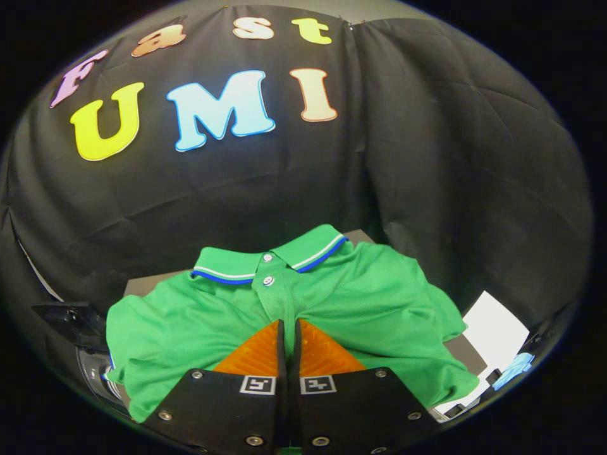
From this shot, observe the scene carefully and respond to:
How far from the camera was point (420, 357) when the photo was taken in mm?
106

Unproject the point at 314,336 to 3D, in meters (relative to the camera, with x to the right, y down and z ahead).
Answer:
(0.008, 0.078, 0.113)

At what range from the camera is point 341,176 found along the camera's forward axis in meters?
0.851

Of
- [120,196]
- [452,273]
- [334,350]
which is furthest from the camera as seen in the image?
[452,273]

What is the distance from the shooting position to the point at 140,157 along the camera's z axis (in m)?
0.493

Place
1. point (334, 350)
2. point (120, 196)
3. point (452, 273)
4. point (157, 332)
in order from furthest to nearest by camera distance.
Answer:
1. point (452, 273)
2. point (120, 196)
3. point (157, 332)
4. point (334, 350)

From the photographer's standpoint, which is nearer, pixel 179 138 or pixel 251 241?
pixel 179 138

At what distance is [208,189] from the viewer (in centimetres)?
65.0

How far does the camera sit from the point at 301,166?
2.496ft

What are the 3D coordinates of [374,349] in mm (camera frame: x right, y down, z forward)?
(54, 103, 121)

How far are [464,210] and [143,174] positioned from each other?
3.637 ft

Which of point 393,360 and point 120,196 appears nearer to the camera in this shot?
point 393,360

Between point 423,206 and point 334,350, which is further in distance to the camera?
point 423,206

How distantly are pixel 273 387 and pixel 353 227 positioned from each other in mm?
978

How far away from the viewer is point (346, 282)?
0.194m

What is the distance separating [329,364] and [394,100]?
90.7 cm

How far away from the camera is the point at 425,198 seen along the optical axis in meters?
0.679

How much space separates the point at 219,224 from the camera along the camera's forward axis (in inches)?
28.13

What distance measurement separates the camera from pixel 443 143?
55.0 centimetres

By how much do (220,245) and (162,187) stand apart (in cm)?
33.6

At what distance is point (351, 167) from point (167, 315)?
2.857 feet

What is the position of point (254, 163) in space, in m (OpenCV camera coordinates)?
(-0.170, -0.258, 0.684)

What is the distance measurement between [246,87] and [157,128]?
1.134 ft
